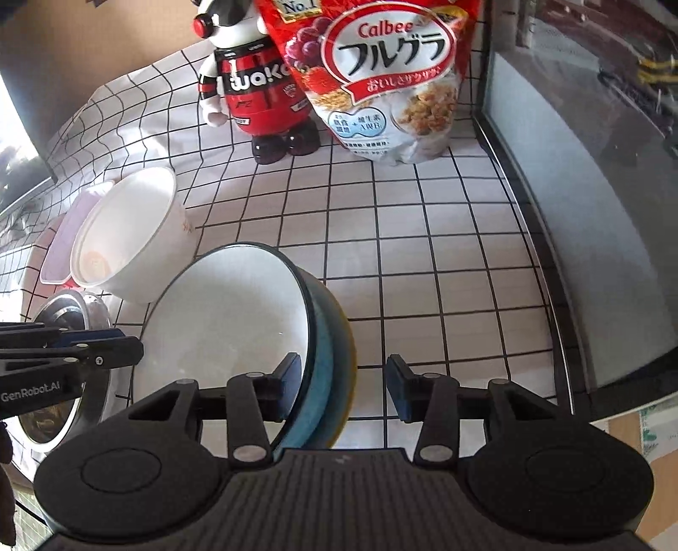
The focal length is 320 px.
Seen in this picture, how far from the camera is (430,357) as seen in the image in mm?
228

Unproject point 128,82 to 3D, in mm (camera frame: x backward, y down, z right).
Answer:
(-309, -302, -316)

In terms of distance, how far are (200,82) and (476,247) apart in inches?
13.13

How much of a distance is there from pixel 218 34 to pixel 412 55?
7.46 inches

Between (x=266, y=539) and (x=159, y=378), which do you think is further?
(x=159, y=378)

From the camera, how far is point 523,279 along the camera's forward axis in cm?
24.6

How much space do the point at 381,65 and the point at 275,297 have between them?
24.2 centimetres

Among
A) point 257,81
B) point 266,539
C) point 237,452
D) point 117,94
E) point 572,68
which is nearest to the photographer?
point 266,539

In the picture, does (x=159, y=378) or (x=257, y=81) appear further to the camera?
(x=257, y=81)

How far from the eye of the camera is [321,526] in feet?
0.13

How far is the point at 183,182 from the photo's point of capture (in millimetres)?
381

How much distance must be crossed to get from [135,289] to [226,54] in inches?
9.71

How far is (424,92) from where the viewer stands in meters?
0.26

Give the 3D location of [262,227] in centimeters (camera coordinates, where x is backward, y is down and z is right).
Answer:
(-31.4, -6.2, -8.4)

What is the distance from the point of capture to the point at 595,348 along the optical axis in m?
0.15

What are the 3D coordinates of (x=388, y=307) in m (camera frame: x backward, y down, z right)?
(-0.253, 0.016, 0.035)

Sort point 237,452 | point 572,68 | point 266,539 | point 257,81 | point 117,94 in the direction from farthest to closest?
point 117,94, point 257,81, point 572,68, point 237,452, point 266,539

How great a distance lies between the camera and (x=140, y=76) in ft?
1.01

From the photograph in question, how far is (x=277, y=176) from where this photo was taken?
35.1 centimetres

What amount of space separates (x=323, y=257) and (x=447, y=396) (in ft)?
0.71

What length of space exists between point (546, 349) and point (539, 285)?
0.06 meters

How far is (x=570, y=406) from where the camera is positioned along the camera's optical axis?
17.0 centimetres

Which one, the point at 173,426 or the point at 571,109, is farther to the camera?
the point at 571,109
